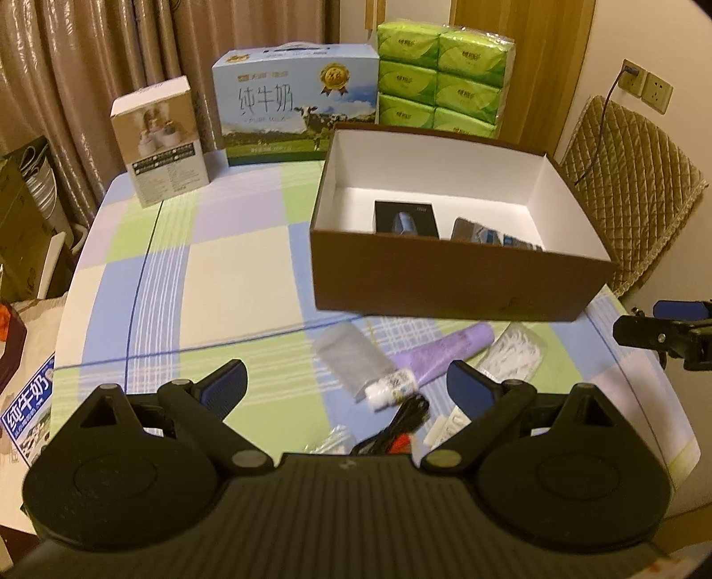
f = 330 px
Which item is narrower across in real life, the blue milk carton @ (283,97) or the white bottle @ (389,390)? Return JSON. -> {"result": "white bottle"}
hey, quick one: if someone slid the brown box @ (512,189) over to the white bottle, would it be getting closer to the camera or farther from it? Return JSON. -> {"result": "closer"}
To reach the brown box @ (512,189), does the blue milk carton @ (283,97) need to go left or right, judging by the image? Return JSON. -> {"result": "right"}
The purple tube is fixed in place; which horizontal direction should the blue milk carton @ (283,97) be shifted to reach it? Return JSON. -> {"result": "right"}
